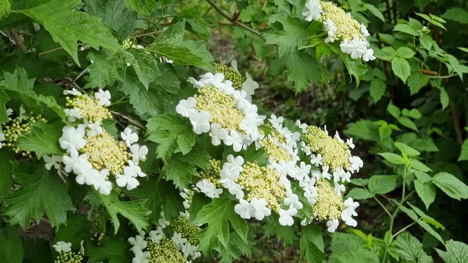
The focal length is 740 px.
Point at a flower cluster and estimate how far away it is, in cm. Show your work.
Location: (97, 146)
Edge pixels: (64, 91), (129, 189)
Apparent size = √((129 - 64)² + (189 - 91)²) = 118 px
True size ≈ 11.4 cm
Distance from the camera = focal length · true size / apparent size = 740 · 11.4 / 118 = 71.5 cm
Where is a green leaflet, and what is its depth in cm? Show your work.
Location: (40, 200)
Edge pixels: (5, 213), (67, 191)
Apparent size = √((67 - 5)² + (213 - 191)²) = 66 px
True size ≈ 6.5 cm
Distance from the camera = focal length · true size / apparent size = 740 · 6.5 / 66 = 72.9 cm
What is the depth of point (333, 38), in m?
0.872
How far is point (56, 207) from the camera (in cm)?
73.7
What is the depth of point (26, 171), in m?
0.753
